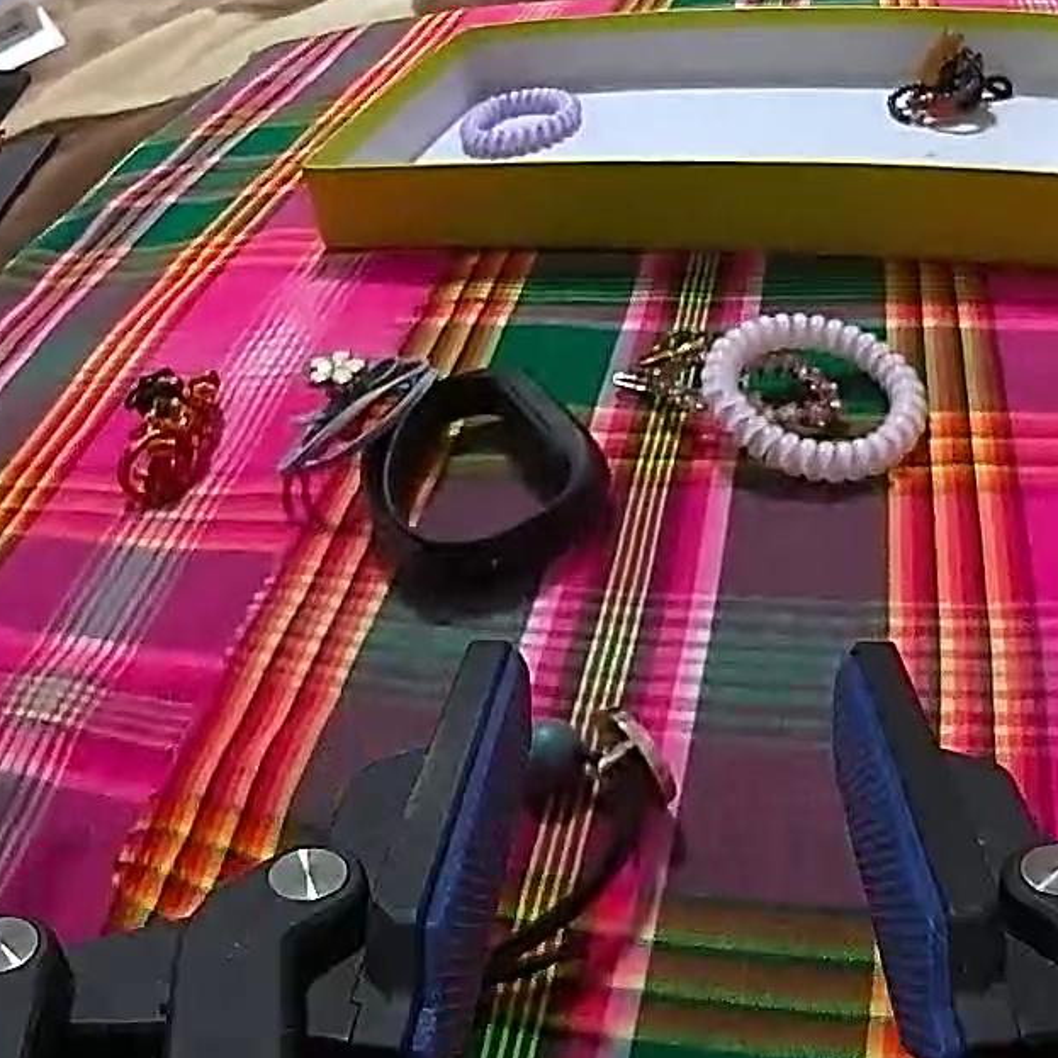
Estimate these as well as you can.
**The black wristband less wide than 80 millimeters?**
Yes

